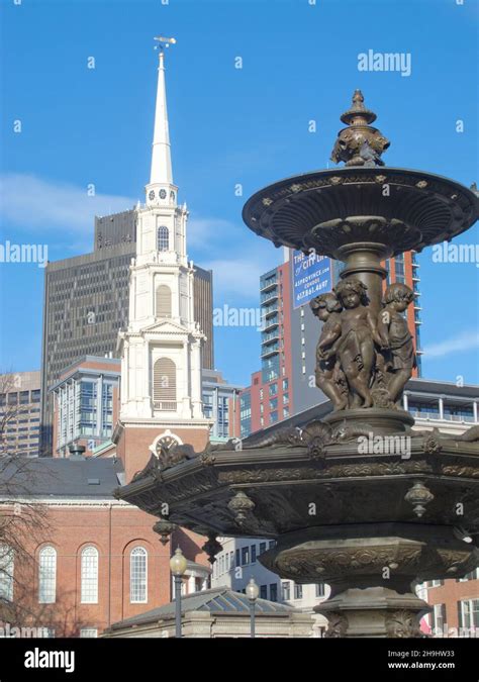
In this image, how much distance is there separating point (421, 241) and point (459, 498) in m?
3.68

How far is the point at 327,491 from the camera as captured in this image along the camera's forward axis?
11.1 meters

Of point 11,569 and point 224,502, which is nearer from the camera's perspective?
point 224,502

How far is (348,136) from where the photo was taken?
13.5m

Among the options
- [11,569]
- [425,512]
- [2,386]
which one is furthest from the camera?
[11,569]

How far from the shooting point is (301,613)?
4859 centimetres

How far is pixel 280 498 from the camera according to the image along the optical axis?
37.1 ft

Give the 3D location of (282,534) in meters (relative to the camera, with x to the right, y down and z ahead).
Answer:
(0.46, 2.10, 12.38)

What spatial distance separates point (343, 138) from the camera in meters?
13.5

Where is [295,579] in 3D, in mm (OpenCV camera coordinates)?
(620, 2638, 12656)

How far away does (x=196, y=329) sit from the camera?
77.9 m

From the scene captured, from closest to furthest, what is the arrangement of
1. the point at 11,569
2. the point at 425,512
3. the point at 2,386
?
1. the point at 425,512
2. the point at 2,386
3. the point at 11,569

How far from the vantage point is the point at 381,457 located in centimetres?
1052

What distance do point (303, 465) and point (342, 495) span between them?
618 millimetres

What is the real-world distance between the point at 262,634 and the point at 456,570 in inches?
1322

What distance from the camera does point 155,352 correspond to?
255 ft

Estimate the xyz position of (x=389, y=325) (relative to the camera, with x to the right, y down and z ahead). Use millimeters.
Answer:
(1600, -162, 12203)

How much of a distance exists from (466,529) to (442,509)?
45.1 inches

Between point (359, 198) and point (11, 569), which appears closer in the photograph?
point (359, 198)

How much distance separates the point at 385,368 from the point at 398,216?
1919mm

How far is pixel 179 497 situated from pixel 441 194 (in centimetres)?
442

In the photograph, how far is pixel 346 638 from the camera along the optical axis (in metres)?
10.9

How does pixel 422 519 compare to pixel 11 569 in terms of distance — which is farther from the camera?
pixel 11 569
